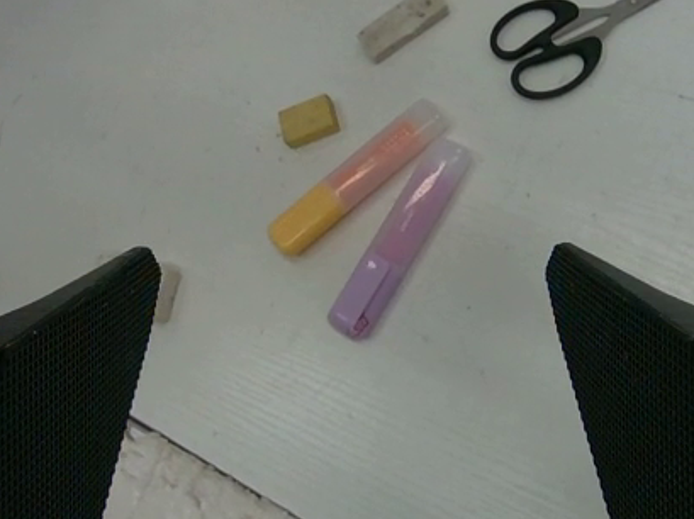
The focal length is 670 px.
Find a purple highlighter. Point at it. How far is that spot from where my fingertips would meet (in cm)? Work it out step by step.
Where the fingertips would meet: at (351, 250), depth ≈ 14.9 cm
Purple highlighter: at (421, 202), depth ≈ 36.1 cm
Ahead = object depth - fingertip depth = 36.1 - 14.9 = 21.2 cm
Right of the fingertips ≈ 3.6 cm
Down from the fingertips ≈ 0.0 cm
Straight-line distance = √(ahead² + right² + down²) = √(21.2² + 3.6² + 0.0²) = 21.5 cm
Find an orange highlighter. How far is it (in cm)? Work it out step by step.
Position in the image: (362, 175)
Edges: (277, 245), (437, 111)
Span in the image = √((437 - 277)² + (245 - 111)²) = 209 px
Actual span ≈ 11.6 cm
Distance from the camera = focal length × actual span / span in the image = 670 × 11.6 / 209 = 37.2 cm
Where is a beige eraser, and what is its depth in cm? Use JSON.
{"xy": [421, 11], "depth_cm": 39.2}
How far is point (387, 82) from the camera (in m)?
0.398
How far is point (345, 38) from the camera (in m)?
0.417
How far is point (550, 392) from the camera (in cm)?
31.9
